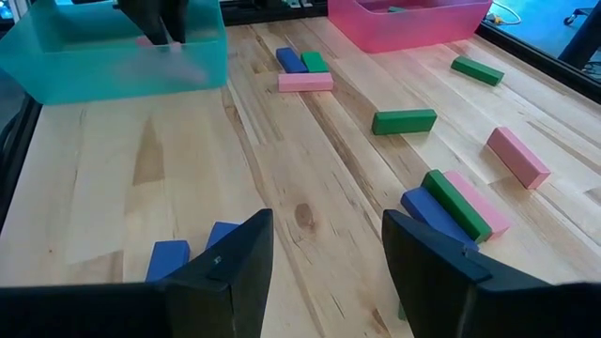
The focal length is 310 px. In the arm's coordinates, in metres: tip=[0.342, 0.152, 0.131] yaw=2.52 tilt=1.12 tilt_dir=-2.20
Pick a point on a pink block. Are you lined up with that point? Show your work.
Pink block: at (522, 162)
Where the gripper would land if lowered straight down: (320, 336)
Error right in the image ≈ 0.219 m
Error up in the image ≈ 0.165 m
Image right, in the arm's axes = (cos(yaw), sin(yaw)) = (cos(2.52), sin(2.52)) = (-0.813, 0.582)
Image up, in the arm's axes = (-sin(yaw), cos(yaw)) = (-0.582, -0.813)
Move = error right * image right + error up * image up = 0.219 * (-0.813, 0.582) + 0.165 * (-0.582, -0.813) = (-0.274, -0.007) m
Goal = tip + move = (0.342, 0.152) + (-0.274, -0.007) = (0.068, 0.145) m
Length of the move = sqrt((-0.274)^2 + (-0.007)^2) = 0.274 m
Lined up (within 0.02 m)? 0.274 >= 0.02, so no
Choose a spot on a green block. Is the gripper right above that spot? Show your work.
Green block: at (439, 187)
Where the gripper would land if lowered straight down: (320, 336)
Error right in the image ≈ 0.112 m
Error up in the image ≈ 0.121 m
Image right, in the arm's axes = (cos(yaw), sin(yaw)) = (cos(2.52), sin(2.52)) = (-0.813, 0.582)
Image up, in the arm's axes = (-sin(yaw), cos(yaw)) = (-0.582, -0.813)
Move = error right * image right + error up * image up = 0.112 * (-0.813, 0.582) + 0.121 * (-0.582, -0.813) = (-0.161, -0.033) m
Goal = tip + move = (0.342, 0.152) + (-0.161, -0.033) = (0.181, 0.119) m
Length of the move = sqrt((-0.161)^2 + (-0.033)^2) = 0.164 m
Lined up (within 0.02 m)? 0.164 >= 0.02, so no
